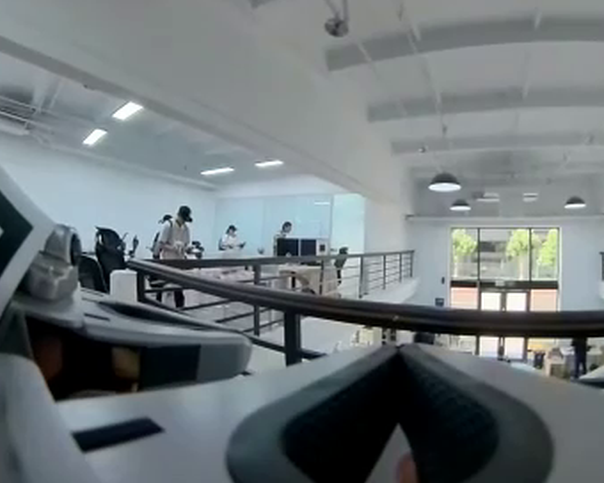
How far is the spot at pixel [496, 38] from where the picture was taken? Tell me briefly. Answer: Looking through the camera, the spot at pixel [496, 38] is about 82.1 inches away.
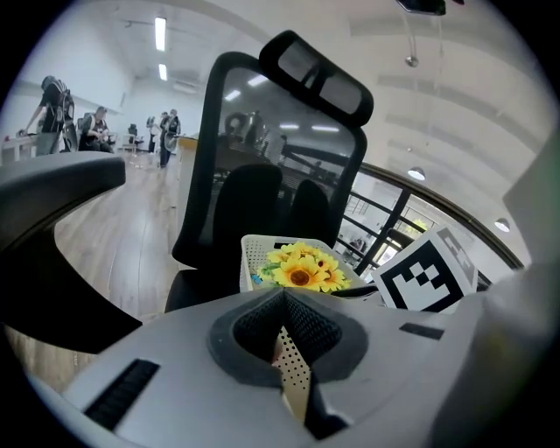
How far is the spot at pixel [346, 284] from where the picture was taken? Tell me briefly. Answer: Looking through the camera, the spot at pixel [346, 284] is about 10.0 inches away.
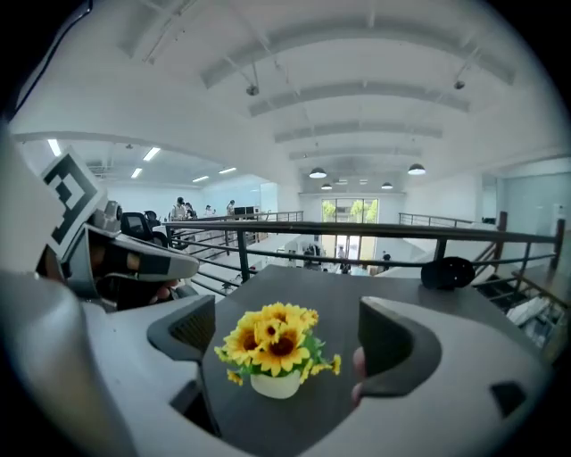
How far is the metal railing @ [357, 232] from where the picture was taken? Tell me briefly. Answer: Looking through the camera, the metal railing @ [357, 232] is about 29.1 inches away.
